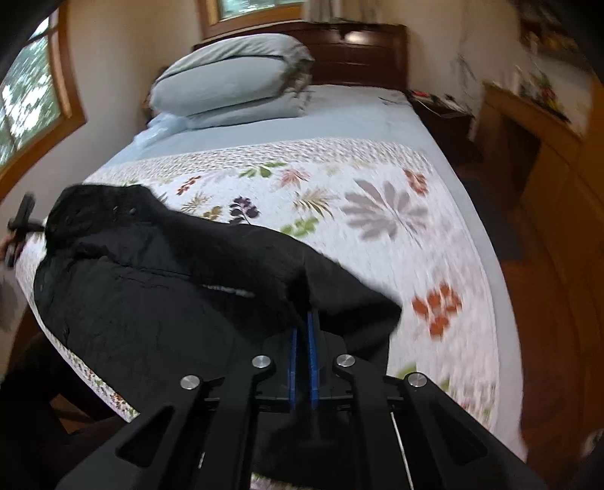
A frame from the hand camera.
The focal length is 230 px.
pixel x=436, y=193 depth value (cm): 41.2
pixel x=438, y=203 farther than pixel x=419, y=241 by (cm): 6.3
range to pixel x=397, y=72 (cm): 121.9
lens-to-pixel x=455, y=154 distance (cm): 139.0
